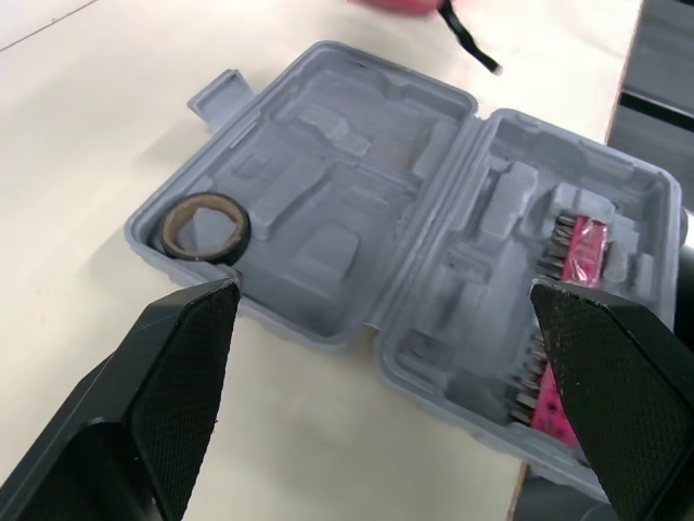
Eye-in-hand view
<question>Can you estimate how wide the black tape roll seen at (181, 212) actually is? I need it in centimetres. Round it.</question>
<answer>4 cm</answer>
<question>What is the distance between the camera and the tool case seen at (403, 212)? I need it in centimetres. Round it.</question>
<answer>23 cm</answer>
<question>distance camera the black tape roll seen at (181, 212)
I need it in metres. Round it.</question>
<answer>0.21 m</answer>
